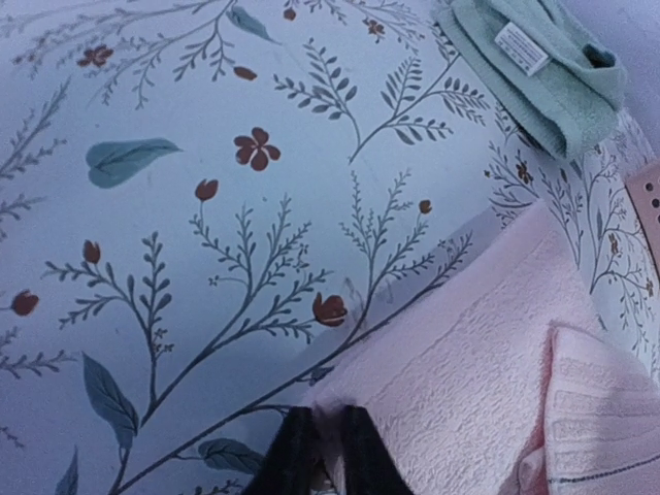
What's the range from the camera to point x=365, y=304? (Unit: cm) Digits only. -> 11.5
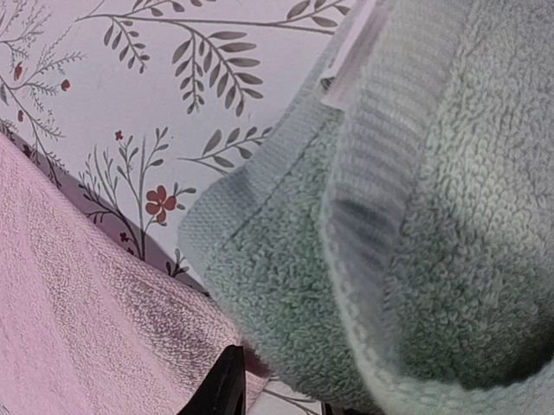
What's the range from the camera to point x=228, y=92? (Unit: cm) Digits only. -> 9.1
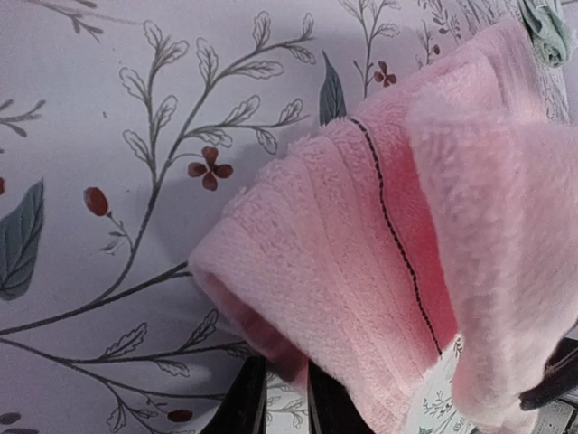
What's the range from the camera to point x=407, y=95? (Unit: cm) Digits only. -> 11.6
